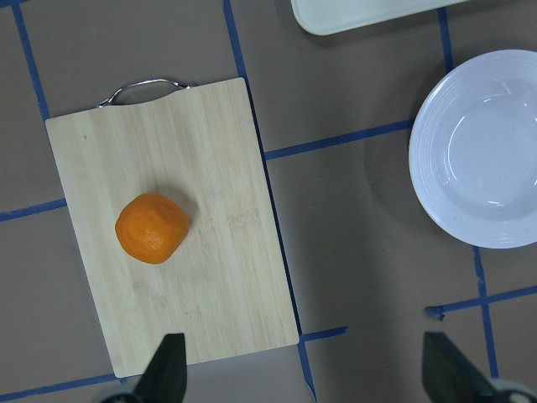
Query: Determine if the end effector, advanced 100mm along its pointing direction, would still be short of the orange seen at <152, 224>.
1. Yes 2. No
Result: 1
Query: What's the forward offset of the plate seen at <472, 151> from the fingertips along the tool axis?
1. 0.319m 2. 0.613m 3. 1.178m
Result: 1
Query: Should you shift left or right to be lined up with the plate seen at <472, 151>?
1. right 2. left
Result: 1
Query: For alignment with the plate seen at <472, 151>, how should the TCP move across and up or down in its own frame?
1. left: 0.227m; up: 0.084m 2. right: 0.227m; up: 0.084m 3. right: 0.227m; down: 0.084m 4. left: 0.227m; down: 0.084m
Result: 2
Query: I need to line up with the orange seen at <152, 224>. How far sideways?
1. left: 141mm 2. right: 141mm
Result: 1
